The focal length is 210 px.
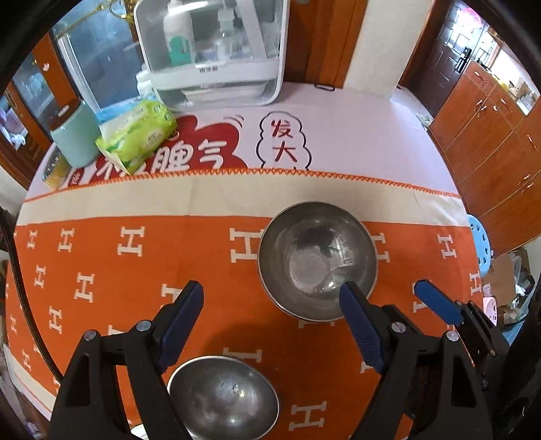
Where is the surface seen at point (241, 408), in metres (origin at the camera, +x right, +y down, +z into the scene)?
(-0.029, 0.187, 0.157)

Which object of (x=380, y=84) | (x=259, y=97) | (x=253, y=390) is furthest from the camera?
(x=380, y=84)

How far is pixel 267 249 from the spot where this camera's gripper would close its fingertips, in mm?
70

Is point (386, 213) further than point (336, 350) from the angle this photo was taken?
Yes

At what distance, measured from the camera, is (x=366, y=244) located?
198 millimetres

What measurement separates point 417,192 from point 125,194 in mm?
506

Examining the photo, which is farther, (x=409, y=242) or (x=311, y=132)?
(x=311, y=132)

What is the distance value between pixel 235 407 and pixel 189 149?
1.229ft

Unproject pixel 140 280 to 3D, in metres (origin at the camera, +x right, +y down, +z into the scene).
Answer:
(-0.169, 0.067, 0.231)

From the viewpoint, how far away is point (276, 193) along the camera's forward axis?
0.288 metres

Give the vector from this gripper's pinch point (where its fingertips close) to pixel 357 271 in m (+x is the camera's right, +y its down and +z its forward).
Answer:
(0.090, 0.008, 0.067)

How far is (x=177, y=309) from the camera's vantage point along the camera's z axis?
0.086 metres

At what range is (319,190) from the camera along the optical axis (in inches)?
11.55

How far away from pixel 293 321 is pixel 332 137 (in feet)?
1.019

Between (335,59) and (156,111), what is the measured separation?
1.340 ft

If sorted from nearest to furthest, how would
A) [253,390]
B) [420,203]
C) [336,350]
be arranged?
[253,390] < [336,350] < [420,203]

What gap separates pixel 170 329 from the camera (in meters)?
0.074

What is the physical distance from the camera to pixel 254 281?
0.794ft

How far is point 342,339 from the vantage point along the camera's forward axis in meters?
0.219

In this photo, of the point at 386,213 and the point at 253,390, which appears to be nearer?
the point at 253,390

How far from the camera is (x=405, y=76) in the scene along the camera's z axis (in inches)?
71.29

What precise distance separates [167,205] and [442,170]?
55.5 cm

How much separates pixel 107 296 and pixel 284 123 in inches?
16.04

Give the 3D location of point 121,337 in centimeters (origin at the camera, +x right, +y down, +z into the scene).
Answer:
(-6.4, 4.7, 6.4)

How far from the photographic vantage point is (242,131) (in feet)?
1.101

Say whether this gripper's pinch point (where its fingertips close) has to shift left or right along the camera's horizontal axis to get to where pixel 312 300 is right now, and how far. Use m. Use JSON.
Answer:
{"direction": "right", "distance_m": 0.044}

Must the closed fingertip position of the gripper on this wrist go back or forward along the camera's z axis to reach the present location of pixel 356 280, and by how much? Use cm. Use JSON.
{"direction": "forward", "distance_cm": 6.3}
